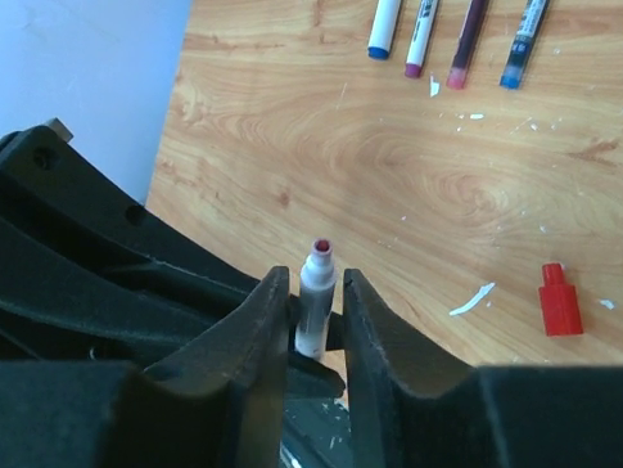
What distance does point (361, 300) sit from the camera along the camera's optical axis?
116 mm

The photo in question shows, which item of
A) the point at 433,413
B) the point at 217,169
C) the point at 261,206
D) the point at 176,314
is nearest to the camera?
the point at 433,413

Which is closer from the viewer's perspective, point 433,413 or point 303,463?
point 433,413

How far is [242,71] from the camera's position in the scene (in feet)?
1.75

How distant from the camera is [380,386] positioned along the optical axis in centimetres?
7.3

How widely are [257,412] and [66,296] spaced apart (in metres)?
0.08

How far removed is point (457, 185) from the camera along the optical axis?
0.966 ft

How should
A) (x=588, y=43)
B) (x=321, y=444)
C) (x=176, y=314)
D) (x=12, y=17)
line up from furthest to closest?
(x=12, y=17), (x=321, y=444), (x=588, y=43), (x=176, y=314)

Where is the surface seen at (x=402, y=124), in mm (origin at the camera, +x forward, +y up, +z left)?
(335, 75, -62)

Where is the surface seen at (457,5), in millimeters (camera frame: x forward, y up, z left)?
(307, 144, -93)

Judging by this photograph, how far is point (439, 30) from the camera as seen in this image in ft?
1.04

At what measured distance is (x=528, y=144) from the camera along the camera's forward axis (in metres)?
0.26

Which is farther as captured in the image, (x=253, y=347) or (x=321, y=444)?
(x=321, y=444)

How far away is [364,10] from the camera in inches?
14.96

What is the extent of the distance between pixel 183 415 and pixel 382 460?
1.46 inches

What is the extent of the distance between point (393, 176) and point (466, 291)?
0.10 metres

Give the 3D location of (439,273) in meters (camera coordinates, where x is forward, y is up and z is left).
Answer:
(0.299, -0.023, -0.077)

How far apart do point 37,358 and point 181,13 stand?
2.256 feet

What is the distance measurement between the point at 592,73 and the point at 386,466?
0.784 ft

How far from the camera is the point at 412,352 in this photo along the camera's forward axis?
0.283ft

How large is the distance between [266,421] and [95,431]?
0.07 meters

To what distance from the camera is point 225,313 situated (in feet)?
0.53
